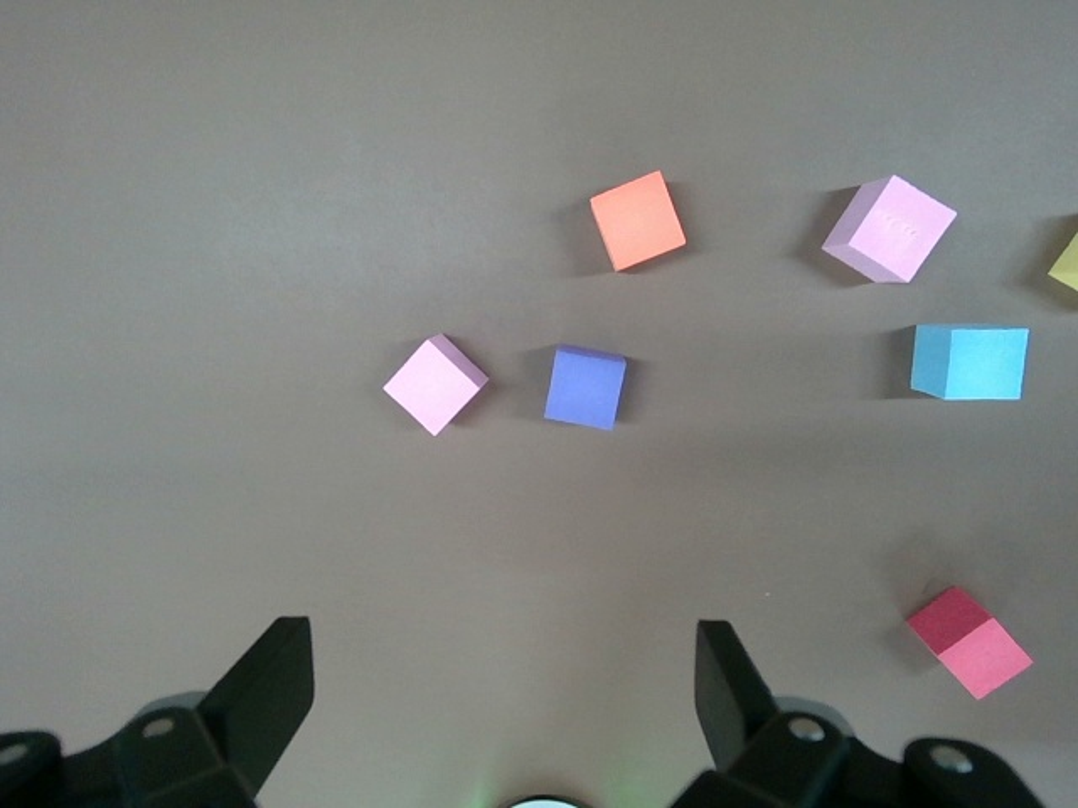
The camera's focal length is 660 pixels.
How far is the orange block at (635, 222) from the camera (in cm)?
52.1
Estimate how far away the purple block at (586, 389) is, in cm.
56.2
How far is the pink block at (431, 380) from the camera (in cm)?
56.8
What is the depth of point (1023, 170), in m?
0.560
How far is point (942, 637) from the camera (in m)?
0.601
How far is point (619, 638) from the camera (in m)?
0.668
